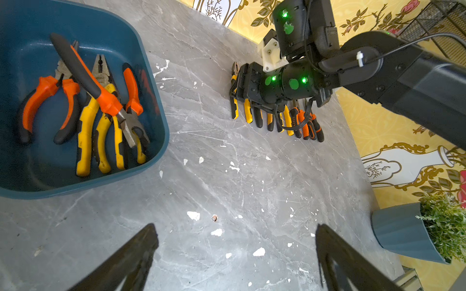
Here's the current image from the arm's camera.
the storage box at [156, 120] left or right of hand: Left
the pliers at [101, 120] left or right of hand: Left
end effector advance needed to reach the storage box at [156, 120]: 0.167 meters
